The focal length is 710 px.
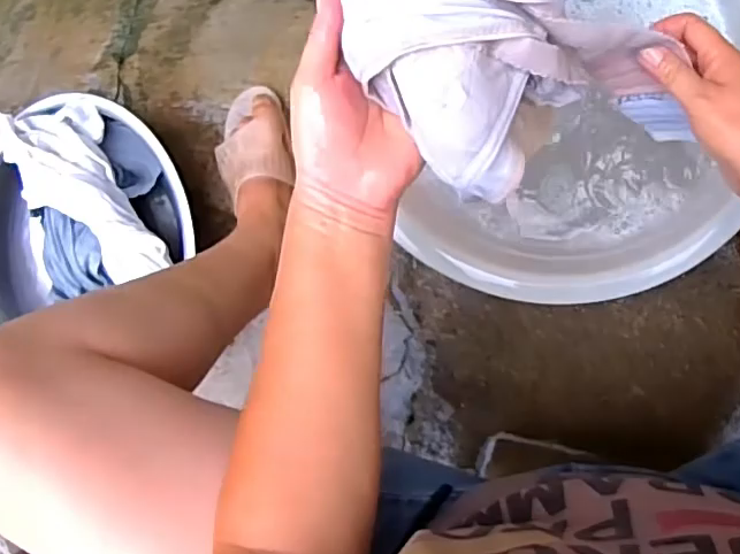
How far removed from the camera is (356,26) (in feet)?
1.178

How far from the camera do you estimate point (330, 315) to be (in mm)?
385

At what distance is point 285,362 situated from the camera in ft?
1.259

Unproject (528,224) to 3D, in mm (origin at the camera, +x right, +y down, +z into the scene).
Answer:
(141, -47, 622)

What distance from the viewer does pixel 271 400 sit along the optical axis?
0.382 meters

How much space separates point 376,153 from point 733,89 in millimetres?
217

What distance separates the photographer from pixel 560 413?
742mm

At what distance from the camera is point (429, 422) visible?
0.780m

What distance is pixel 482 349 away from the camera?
2.464ft

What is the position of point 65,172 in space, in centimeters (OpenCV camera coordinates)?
(-36.0, -11.7, 77.4)

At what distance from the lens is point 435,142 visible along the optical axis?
37.1cm

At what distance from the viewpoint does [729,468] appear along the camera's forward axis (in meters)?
0.449

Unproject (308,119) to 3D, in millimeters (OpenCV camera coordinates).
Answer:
(-35, -85, 383)
